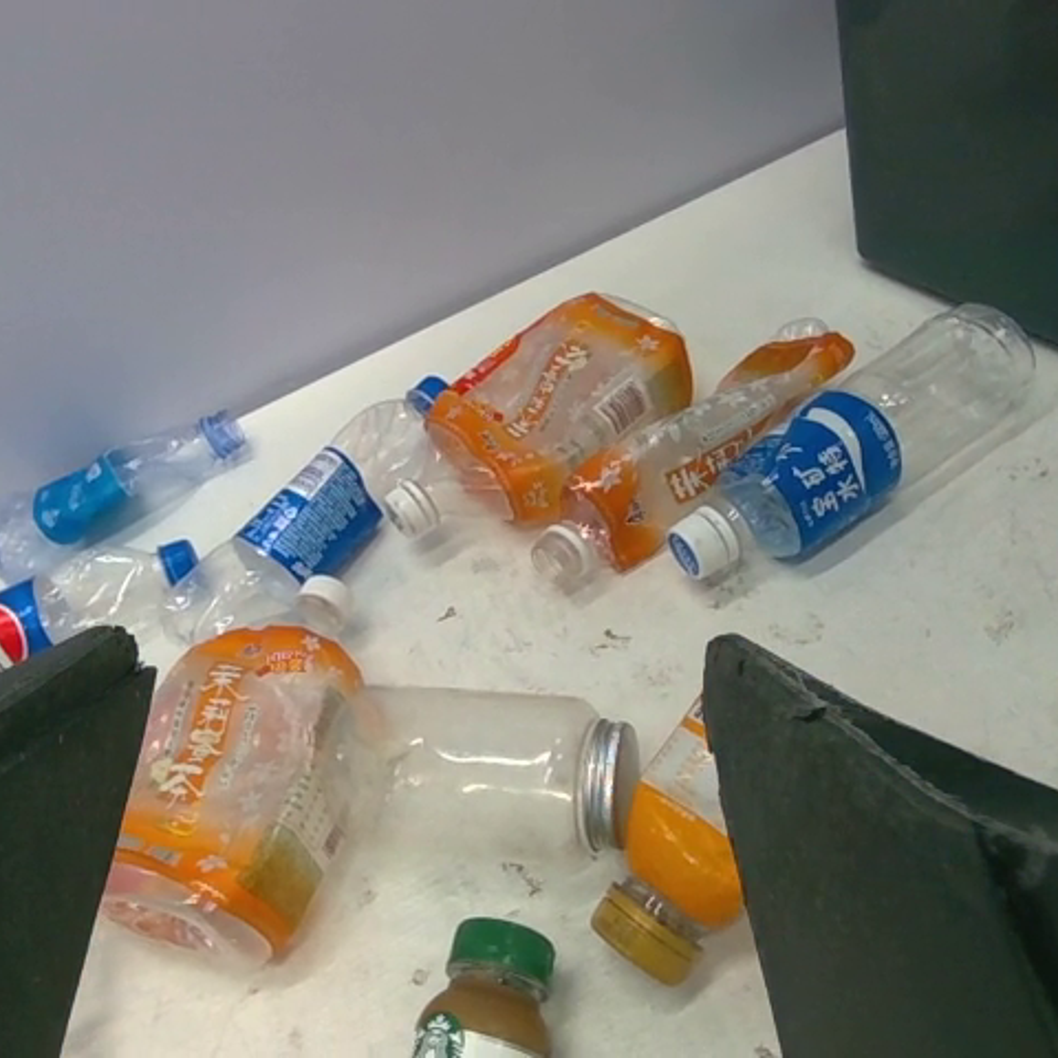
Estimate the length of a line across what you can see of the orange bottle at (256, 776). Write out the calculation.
True size ≈ 14.8 cm
Endpoints: (211, 953), (295, 629)
Size in pixels = √((295 − 211)² + (953 − 629)²) = 335 px
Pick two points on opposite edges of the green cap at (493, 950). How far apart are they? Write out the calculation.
True size ≈ 3.9 cm
Endpoints: (452, 941), (553, 963)
Size in pixels = √((553 − 452)² + (963 − 941)²) = 103 px
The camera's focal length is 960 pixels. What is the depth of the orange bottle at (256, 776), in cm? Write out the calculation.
Depth = focal length × true size ÷ size in pixels = 960 × 14.8 ÷ 335 = 42.4 cm
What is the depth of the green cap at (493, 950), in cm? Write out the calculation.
Depth = focal length × true size ÷ size in pixels = 960 × 3.9 ÷ 103 = 36.3 cm
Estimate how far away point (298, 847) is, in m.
0.407
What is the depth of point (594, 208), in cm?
74.2
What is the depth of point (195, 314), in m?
0.678
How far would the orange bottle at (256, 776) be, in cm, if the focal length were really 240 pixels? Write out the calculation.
Depth = focal length × true size ÷ size in pixels = 240 × 14.8 ÷ 335 = 10.6 cm
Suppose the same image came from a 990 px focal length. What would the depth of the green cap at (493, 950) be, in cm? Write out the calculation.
Depth = focal length × true size ÷ size in pixels = 990 × 3.9 ÷ 103 = 37.5 cm
